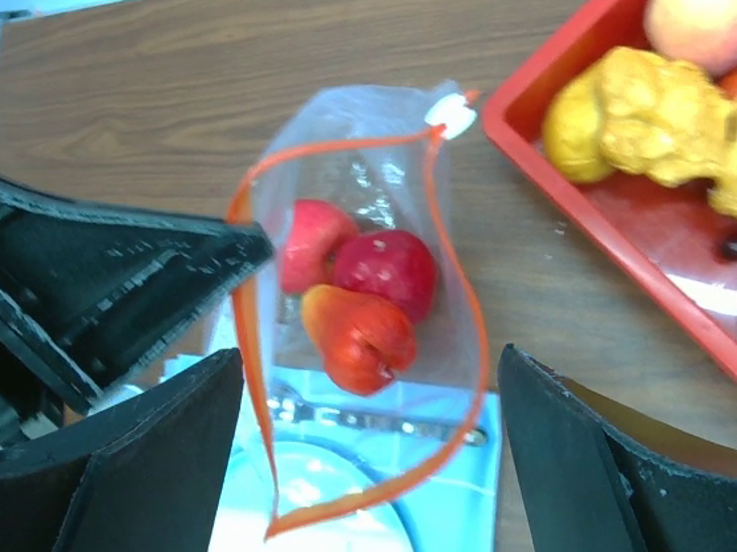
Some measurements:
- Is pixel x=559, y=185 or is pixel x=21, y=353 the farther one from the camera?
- pixel x=559, y=185
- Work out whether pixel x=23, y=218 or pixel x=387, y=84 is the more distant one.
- pixel x=387, y=84
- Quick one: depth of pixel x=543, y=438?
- about 10.9cm
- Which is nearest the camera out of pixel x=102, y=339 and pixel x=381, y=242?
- pixel x=102, y=339
